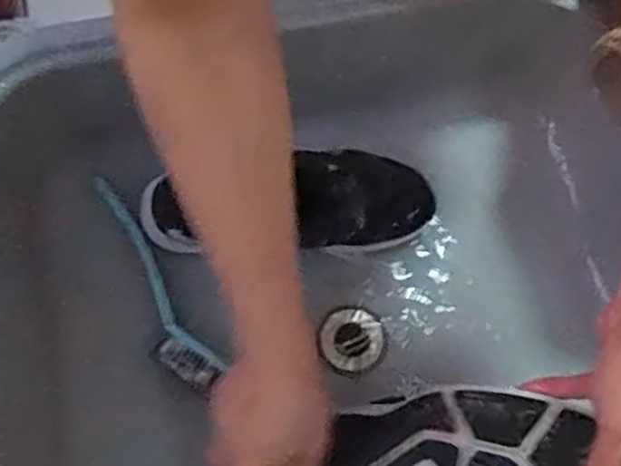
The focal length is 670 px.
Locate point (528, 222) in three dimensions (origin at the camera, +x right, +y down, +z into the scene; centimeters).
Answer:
(20.7, -1.0, 63.7)

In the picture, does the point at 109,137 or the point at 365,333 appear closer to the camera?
the point at 109,137

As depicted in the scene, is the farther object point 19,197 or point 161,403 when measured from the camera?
point 161,403

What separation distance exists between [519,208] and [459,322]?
0.123 m

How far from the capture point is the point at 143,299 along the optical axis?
0.586 m

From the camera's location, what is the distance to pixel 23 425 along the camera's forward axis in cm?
50.8

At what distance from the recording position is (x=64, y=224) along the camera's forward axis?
0.542m

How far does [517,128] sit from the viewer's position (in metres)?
0.642

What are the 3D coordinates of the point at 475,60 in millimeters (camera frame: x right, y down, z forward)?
(157, -165, 641)

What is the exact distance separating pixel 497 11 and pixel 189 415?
0.463 meters

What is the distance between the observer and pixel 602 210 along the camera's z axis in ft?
2.027

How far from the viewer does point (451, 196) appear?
2.135ft

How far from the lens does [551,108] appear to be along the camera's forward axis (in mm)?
634

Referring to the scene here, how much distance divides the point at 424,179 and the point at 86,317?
335mm

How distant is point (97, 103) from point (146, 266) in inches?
5.75

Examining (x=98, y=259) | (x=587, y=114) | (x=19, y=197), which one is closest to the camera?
(x=19, y=197)

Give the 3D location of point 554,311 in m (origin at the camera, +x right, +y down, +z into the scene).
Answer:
(0.224, 0.072, 0.618)

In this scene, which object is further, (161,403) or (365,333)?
(365,333)

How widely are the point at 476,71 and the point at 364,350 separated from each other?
0.940ft

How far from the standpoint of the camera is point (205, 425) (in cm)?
57.7

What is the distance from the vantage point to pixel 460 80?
64.5 centimetres

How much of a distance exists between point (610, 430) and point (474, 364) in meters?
0.253

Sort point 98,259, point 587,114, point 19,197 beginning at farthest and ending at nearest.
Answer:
1. point 587,114
2. point 98,259
3. point 19,197
